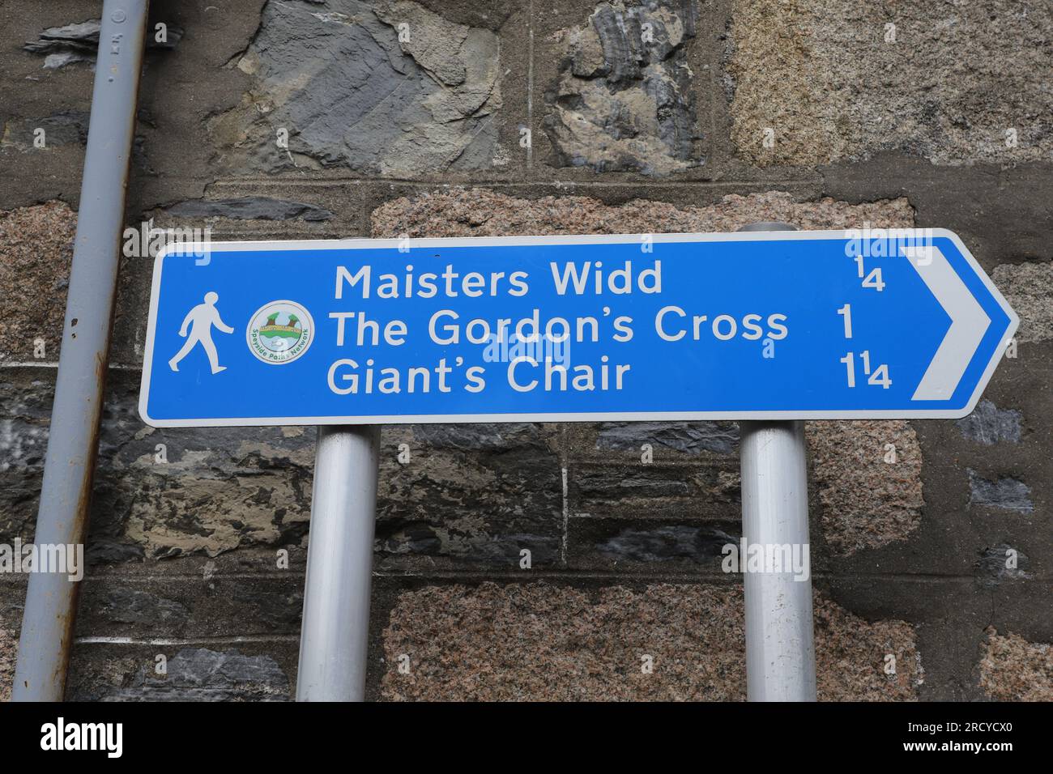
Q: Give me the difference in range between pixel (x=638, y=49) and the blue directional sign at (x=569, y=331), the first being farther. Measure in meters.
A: 0.68 m.
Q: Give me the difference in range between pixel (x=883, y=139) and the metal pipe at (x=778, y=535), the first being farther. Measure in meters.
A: 0.69 m.
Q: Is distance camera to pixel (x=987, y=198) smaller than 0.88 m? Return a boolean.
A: False
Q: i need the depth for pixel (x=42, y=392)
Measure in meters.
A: 2.16 m.
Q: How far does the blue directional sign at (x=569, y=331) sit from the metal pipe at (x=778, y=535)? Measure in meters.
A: 0.33 m.
